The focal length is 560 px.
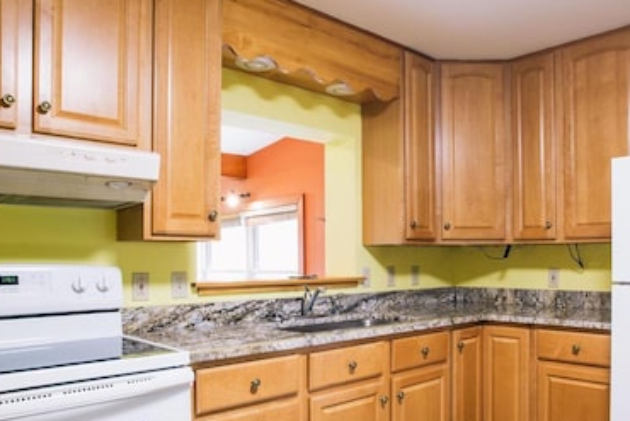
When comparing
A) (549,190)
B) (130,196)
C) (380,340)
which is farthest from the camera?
(549,190)

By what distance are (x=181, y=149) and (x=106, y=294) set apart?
0.65 m

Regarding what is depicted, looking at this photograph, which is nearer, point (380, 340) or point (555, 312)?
point (380, 340)

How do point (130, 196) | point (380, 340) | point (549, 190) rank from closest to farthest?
point (130, 196)
point (380, 340)
point (549, 190)

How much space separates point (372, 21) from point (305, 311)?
1430mm

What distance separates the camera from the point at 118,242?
223 centimetres

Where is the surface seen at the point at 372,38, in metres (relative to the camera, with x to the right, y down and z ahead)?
(0.29, -0.85, 2.85)

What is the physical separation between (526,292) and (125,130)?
243 cm

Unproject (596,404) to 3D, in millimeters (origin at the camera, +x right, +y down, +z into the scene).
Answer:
(1309, 898, 2410)

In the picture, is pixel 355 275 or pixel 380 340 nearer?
pixel 380 340

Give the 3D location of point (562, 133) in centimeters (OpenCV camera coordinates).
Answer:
(132, -40, 290)

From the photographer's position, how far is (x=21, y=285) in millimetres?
1600

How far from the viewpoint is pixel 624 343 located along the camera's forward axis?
2.06 metres

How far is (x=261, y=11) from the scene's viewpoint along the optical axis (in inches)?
95.7

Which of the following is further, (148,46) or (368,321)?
(368,321)

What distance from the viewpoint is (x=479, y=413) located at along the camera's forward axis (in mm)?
2843

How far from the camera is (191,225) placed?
2.14 m

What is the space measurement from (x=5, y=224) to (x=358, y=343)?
1370 millimetres

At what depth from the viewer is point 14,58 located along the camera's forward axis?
1.82m

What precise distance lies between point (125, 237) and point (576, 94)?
2298mm

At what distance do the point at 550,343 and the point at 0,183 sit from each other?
2.34 m

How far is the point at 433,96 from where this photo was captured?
3.14 metres

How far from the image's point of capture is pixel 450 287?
3.54 m
